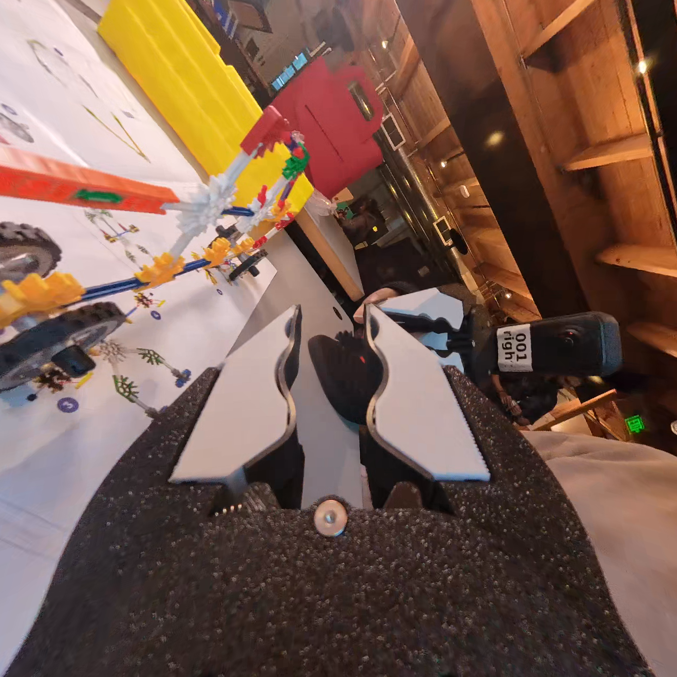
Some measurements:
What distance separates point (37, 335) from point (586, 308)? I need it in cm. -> The distance is about 522.8 cm.
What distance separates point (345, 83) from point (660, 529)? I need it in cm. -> The distance is about 112.0 cm.
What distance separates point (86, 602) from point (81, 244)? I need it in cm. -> The distance is about 18.4 cm.
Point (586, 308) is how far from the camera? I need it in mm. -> Point (586, 308) sits about 3925 mm away.
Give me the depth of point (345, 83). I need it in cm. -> 84.1 cm, roughly.
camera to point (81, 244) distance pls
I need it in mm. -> Point (81, 244) sits about 161 mm away.
